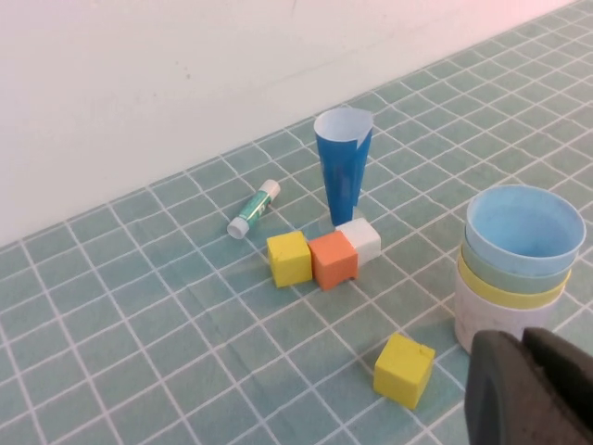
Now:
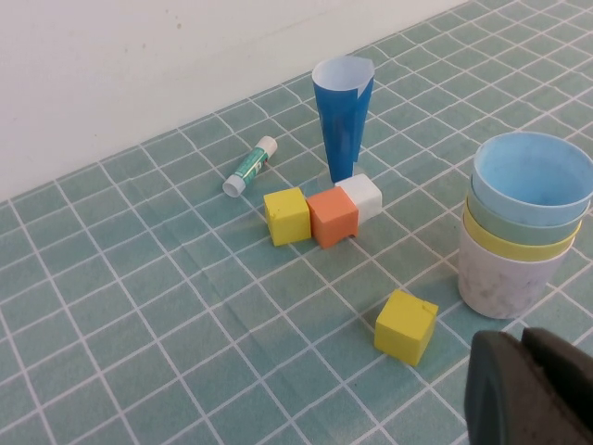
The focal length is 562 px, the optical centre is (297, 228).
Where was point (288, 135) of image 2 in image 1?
[291, 178]
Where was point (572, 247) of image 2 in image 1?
[564, 293]
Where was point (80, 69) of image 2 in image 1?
[93, 116]
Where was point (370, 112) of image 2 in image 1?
[369, 157]
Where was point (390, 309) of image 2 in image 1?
[389, 352]
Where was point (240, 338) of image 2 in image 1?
[242, 379]
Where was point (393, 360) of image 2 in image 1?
[392, 403]
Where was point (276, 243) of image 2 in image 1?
[278, 284]
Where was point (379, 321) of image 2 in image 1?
[378, 364]
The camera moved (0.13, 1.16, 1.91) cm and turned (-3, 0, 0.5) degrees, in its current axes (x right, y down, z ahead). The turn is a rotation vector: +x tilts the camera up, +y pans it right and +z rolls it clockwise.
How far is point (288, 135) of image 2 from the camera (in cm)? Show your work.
Same point in image 1: (291, 178)
Lens distortion: small
With the camera's turn undone = (291, 178) rotated by (3, 0, -0.5) degrees = (290, 148)
Shift in y = 148 - 135 = 13 px
Pixels from centre = 148 - 228 = -80 px
Depth = (focal length * move down - pixels from centre * move ahead) / shift = (562 * 1.16 - (-80) * 1.91) / 13 = (651.92 - (-152.8)) / 13 = 804.72 / 13 = 61.9 cm
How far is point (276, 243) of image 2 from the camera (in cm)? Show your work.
Same point in image 1: (278, 284)
Lens distortion: small
With the camera's turn undone = (278, 284) rotated by (3, 0, -0.5) degrees = (278, 255)
Shift in y = 255 - 243 = 12 px
Pixels from centre = 255 - 228 = 27 px
Depth = (focal length * move down - pixels from centre * move ahead) / shift = (562 * 1.16 - 27 * 1.91) / 12 = (651.92 - 51.57) / 12 = 600.35 / 12 = 50.0 cm
